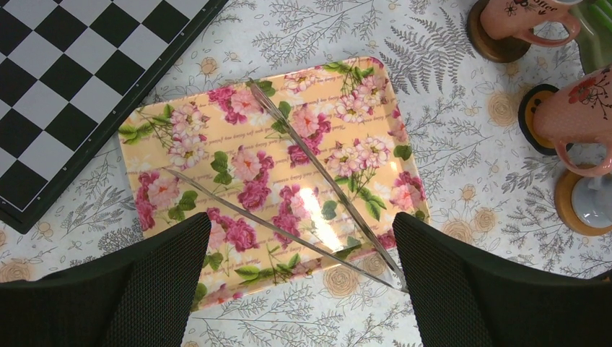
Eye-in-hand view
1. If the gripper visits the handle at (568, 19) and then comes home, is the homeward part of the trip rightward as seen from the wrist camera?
no
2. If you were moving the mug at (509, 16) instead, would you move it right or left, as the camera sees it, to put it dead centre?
left
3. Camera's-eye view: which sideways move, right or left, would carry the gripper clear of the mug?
left
